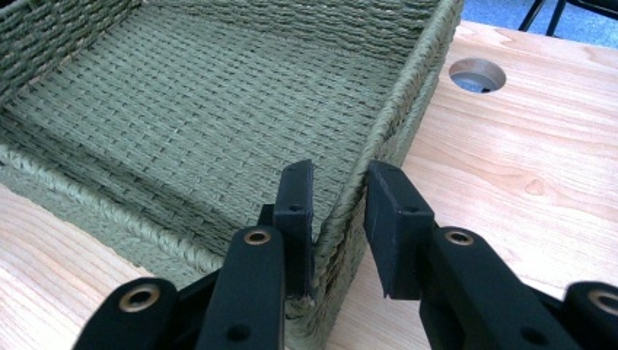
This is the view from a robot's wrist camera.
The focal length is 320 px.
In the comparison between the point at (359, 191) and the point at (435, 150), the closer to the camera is the point at (359, 191).
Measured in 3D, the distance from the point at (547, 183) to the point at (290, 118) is 8 inches.
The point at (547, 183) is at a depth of 9 inches.
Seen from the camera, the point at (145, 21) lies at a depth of 15 inches.
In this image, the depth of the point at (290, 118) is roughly 11 inches.
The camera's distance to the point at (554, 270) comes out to 8 inches.
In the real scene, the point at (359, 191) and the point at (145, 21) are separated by 15 inches, point to point.
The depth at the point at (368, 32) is 11 inches.
